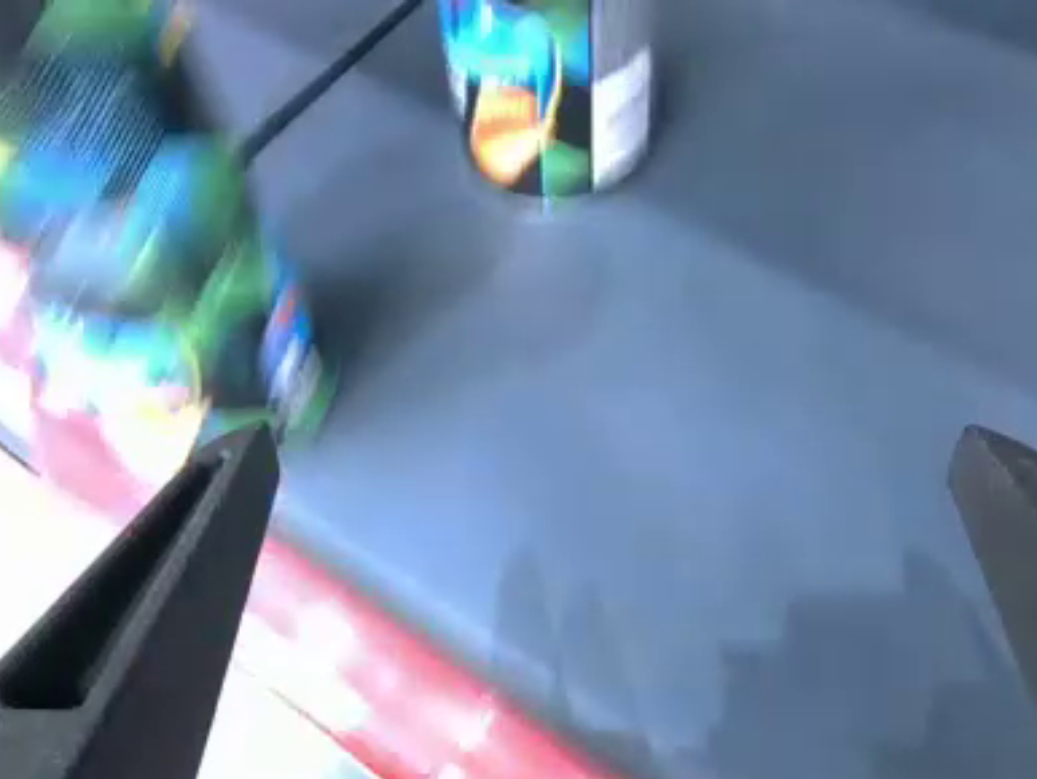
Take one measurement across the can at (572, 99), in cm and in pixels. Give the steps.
True size ≈ 6.2 cm
Edges: (452, 99), (651, 99)
Size in the image = 651 - 452 = 199 px
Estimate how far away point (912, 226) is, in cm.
28.4
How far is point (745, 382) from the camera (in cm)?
25.8
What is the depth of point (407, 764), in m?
0.23
